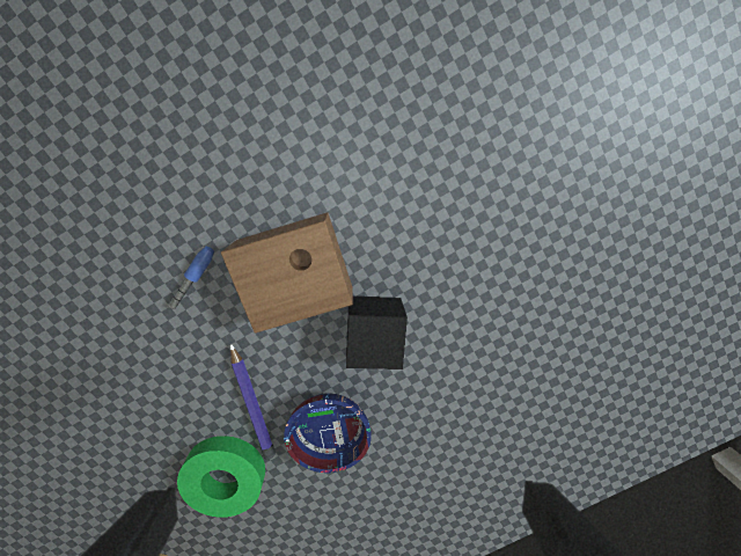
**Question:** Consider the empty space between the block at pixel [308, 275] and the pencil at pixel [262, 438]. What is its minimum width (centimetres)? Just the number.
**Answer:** 4

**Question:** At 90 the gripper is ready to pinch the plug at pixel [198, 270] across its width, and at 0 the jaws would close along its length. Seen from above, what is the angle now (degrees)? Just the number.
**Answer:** 54

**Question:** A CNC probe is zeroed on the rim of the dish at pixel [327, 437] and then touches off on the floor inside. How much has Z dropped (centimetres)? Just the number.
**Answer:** 2

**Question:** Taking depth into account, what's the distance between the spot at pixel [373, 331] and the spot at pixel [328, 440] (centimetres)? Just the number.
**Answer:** 13

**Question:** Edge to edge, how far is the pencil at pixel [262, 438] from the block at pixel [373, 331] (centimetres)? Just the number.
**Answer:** 8

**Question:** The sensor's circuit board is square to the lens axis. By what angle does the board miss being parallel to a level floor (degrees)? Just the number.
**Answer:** 17

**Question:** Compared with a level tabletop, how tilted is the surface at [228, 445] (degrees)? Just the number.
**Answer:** 90

